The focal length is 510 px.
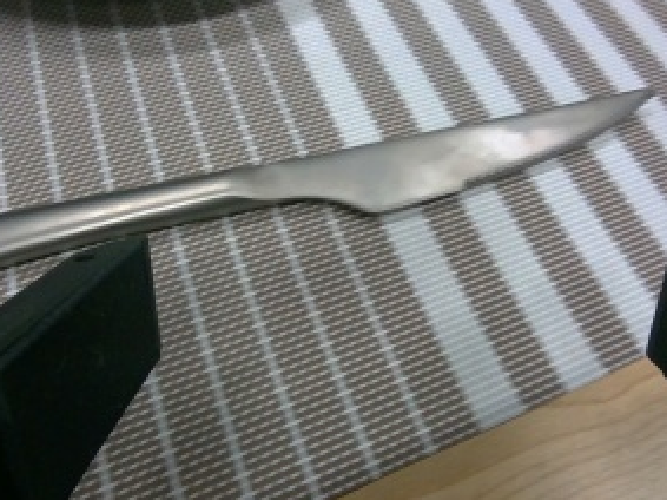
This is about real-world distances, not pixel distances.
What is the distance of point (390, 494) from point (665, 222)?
4.06 inches

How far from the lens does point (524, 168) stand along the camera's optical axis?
14.1 centimetres

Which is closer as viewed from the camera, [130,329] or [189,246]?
[130,329]

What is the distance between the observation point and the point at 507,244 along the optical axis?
0.131m

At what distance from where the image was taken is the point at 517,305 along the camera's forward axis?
0.405ft

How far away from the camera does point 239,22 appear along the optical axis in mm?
163

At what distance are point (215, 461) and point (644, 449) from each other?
9.3 centimetres

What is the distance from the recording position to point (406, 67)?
157mm

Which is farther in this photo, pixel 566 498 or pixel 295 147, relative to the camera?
pixel 295 147

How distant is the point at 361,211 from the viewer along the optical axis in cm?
13.3

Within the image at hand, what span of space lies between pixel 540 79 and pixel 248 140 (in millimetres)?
94

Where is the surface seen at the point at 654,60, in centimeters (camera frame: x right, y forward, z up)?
(10.7, 16.4, 6.4)

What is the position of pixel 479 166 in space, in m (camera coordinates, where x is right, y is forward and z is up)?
(0.040, 0.136, 0.023)

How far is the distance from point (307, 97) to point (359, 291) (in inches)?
2.45

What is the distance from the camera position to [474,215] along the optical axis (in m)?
0.134

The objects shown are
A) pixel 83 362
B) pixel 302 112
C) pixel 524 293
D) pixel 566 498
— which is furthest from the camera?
pixel 302 112

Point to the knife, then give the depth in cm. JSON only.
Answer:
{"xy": [328, 180], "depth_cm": 13.2}

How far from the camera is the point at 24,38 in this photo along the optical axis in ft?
0.510
